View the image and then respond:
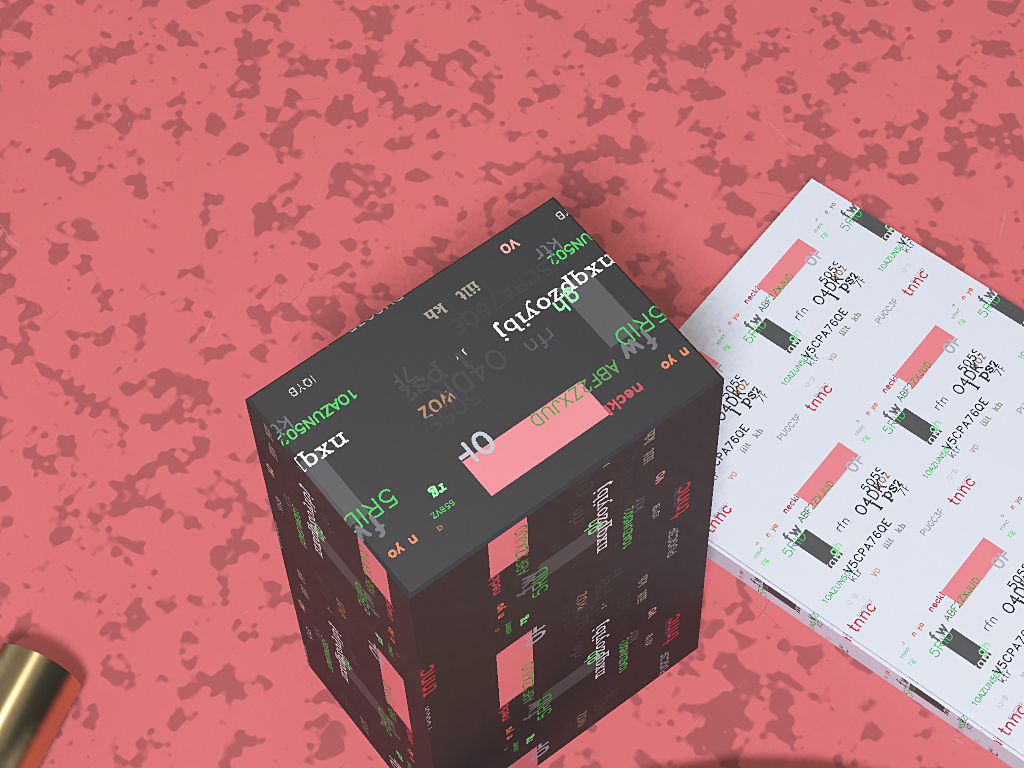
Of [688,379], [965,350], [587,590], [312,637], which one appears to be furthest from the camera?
[965,350]

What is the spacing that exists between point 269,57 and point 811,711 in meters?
0.287

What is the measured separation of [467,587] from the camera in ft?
1.939

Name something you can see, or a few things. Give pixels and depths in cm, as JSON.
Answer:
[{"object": "box", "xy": [495, 500], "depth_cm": 58.5}]

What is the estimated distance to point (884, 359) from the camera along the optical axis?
2.538 feet

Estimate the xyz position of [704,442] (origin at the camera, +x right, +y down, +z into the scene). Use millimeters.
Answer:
(47, 14, 622)

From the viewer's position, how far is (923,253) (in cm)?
79.2

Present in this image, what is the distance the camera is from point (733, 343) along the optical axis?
777mm

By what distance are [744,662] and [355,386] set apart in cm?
18.9

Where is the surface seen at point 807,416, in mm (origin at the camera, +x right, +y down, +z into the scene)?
(89, 10, 764)

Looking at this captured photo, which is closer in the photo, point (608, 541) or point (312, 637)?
point (608, 541)

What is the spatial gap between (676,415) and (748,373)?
0.585 feet

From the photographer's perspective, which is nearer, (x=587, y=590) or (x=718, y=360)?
(x=587, y=590)

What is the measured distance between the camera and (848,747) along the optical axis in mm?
723

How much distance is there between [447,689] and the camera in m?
0.631

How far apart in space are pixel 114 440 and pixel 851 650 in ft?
0.759

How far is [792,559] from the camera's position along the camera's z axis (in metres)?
0.741

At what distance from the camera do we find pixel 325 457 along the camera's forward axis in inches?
23.27
